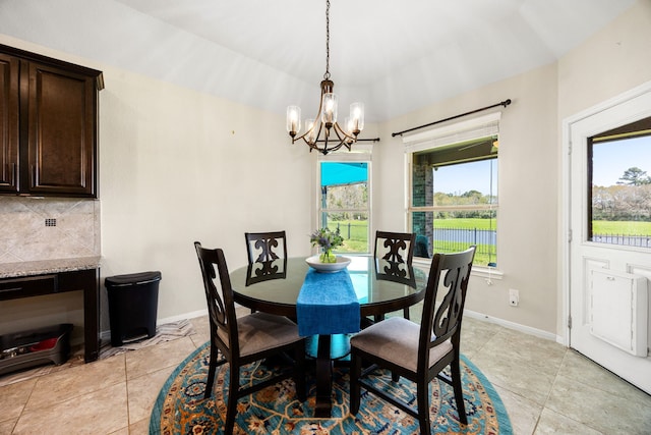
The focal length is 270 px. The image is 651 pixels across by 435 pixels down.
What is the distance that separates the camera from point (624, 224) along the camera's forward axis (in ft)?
6.70

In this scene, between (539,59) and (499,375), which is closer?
(499,375)

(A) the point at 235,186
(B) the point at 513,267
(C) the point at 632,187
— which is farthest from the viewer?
(A) the point at 235,186

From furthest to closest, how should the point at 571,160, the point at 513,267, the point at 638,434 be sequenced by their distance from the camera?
1. the point at 513,267
2. the point at 571,160
3. the point at 638,434

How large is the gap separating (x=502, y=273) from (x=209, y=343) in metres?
3.17

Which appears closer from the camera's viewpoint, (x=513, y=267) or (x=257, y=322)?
(x=257, y=322)

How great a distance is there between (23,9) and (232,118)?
1.84 meters

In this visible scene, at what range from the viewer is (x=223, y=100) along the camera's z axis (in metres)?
3.38

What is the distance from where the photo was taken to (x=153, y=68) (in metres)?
2.81

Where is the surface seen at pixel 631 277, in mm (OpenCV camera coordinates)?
(2197, 431, 1910)

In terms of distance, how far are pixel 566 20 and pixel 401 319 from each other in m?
2.79

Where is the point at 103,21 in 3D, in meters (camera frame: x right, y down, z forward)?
(-1.95, -1.71, 2.33)

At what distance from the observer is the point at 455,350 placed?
156 cm

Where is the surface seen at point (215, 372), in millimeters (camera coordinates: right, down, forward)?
(-775, 1086, 1867)

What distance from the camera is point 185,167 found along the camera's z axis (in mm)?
3115

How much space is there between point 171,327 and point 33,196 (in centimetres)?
168

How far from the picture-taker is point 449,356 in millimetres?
1521

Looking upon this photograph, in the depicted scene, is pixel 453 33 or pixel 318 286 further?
pixel 453 33

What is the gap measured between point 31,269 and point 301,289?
6.96ft

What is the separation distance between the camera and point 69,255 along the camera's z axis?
8.13 ft

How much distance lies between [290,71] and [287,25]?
0.81 metres

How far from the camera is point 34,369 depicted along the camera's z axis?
6.86 feet

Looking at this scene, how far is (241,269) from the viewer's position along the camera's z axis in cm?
223
